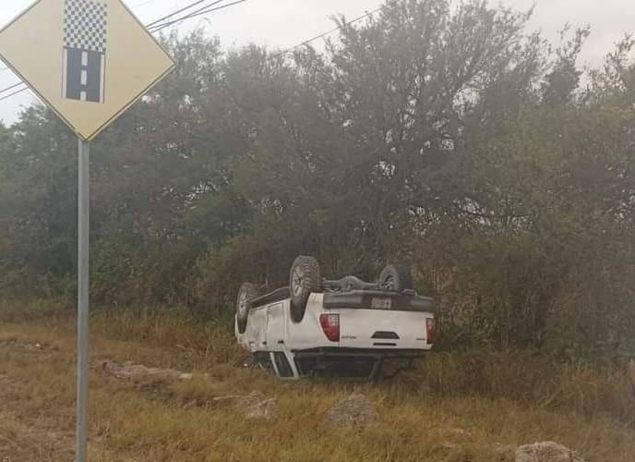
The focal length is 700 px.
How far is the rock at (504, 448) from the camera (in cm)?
575.8
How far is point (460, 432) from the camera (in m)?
6.242
